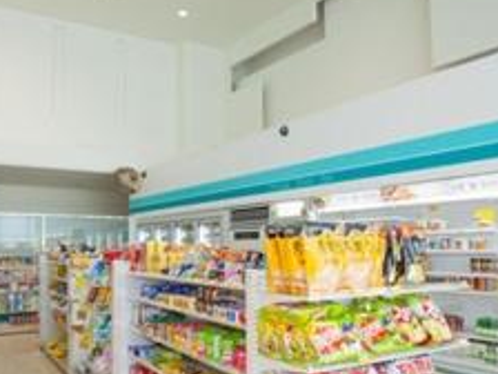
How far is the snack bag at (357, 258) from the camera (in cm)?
207.2
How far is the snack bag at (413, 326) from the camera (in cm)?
222.7
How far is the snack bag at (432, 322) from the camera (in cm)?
230.3
